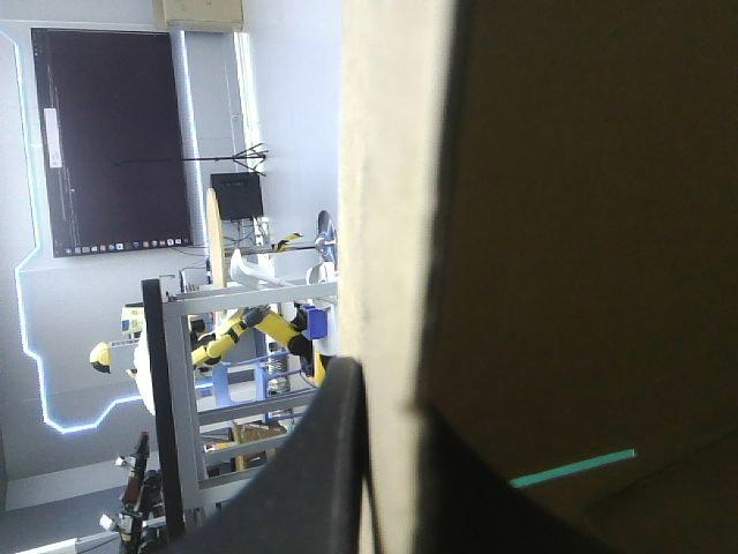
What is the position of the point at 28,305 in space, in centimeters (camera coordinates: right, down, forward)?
(-276.3, 46.8, 473.4)

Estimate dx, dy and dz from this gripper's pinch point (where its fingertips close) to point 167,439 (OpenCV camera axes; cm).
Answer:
(-56.1, 51.0, 151.2)

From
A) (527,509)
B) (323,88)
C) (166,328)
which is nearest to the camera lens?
(527,509)

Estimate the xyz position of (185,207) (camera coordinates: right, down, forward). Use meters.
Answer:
(-1.602, -0.368, 5.099)

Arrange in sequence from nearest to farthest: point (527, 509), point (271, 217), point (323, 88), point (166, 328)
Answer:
point (527, 509) < point (166, 328) < point (323, 88) < point (271, 217)

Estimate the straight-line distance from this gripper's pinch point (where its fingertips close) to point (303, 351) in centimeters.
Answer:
325.4

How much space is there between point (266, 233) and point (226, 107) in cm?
124.3

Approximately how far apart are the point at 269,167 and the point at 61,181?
5.801ft

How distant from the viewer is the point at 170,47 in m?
5.117

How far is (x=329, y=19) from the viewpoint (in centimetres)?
313.1

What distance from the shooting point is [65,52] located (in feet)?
15.995

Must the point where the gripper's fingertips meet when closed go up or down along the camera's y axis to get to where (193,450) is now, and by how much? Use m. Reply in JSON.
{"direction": "down", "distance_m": 0.566}

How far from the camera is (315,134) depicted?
3.498m

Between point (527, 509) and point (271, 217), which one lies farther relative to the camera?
point (271, 217)

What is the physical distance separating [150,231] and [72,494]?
2204 millimetres

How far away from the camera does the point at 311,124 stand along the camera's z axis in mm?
3557

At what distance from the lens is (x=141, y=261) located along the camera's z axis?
4984 mm

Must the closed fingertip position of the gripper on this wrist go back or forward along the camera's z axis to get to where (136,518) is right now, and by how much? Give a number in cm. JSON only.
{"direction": "forward", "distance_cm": 178.3}

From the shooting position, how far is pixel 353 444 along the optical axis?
3.34 inches

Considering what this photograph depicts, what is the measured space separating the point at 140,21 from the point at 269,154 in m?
1.766

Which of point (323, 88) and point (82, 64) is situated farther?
point (82, 64)

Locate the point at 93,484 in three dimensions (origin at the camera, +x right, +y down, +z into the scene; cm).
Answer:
(-219.8, 191.6, 468.1)

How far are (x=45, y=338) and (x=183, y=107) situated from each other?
7.461ft

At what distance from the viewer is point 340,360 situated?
11.4cm

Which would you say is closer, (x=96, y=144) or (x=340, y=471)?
(x=340, y=471)

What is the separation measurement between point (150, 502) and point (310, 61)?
8.305 feet

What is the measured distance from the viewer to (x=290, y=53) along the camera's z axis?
12.683ft
